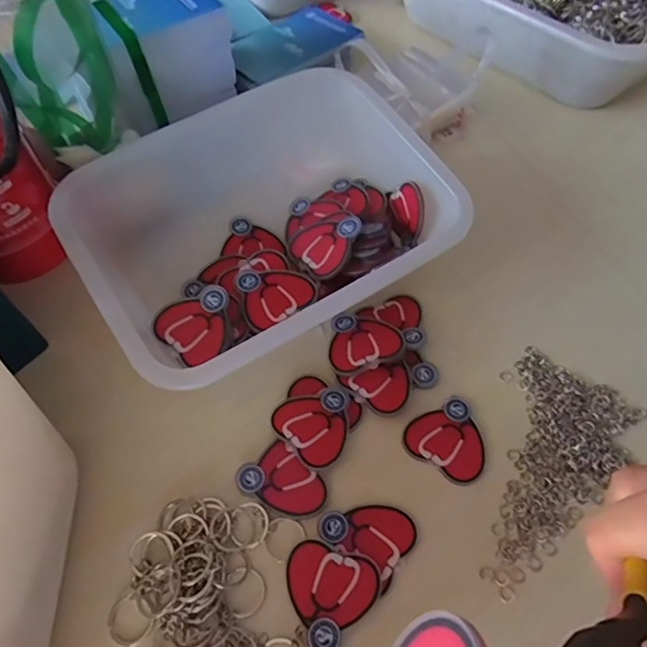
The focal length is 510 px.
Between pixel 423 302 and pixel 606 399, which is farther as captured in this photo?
pixel 423 302

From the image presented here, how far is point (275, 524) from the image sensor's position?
0.979 feet

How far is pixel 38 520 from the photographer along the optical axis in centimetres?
25.0

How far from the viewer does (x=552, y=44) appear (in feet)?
1.498

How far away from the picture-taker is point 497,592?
0.903 ft

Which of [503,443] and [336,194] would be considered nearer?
[503,443]

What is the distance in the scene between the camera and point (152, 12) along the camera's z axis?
43.2 cm

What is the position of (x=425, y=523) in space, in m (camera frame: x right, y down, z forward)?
(0.059, 0.116, 0.296)

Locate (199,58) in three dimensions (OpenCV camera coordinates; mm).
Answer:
(-110, -236, 453)

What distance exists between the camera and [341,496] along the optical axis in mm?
304

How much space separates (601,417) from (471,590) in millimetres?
137

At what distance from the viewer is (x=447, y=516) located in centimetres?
29.8

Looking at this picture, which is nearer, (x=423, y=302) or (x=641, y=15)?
(x=423, y=302)

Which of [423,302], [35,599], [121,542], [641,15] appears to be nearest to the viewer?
[35,599]

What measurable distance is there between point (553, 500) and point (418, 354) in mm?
120

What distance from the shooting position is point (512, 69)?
1.710 feet

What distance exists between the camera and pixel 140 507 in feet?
1.002

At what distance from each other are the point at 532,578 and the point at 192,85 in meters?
0.466

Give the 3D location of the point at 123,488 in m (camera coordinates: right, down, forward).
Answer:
(-0.122, 0.101, 0.312)

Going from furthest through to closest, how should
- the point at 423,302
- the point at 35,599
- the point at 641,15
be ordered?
the point at 641,15
the point at 423,302
the point at 35,599

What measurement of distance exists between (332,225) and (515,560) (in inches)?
9.62

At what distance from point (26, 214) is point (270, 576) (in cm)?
30.5

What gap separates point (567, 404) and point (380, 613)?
0.172 m
